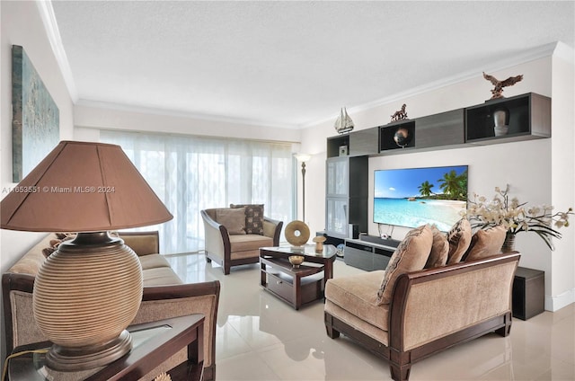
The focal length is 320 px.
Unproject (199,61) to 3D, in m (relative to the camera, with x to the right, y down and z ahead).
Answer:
(-0.90, -1.33, 3.34)

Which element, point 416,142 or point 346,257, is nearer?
point 416,142

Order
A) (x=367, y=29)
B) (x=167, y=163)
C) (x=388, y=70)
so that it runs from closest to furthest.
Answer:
(x=367, y=29), (x=388, y=70), (x=167, y=163)

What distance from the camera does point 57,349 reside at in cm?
101

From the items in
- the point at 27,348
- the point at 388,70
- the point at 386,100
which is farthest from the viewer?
the point at 386,100

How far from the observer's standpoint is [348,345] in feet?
7.90

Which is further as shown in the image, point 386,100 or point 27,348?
point 386,100

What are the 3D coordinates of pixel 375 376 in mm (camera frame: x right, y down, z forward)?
(555, 1164, 2025)

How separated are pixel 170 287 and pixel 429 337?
1636mm

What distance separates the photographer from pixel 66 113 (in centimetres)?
389

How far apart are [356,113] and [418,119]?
1.48 m

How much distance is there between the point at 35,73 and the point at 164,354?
195 cm

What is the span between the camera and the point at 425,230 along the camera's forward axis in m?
2.01

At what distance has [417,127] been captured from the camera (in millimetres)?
3906

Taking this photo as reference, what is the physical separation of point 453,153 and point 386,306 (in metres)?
2.56

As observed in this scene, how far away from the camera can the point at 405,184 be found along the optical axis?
4.34 metres

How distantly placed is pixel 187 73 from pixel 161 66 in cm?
30

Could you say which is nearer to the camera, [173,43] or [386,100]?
[173,43]

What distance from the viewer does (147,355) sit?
1.06 m

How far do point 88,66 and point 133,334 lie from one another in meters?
3.36

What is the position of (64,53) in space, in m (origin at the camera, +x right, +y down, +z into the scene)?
(-2.19, -1.34, 3.16)

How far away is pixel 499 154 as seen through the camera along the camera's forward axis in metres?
3.39

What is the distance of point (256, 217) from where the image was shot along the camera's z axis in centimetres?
515
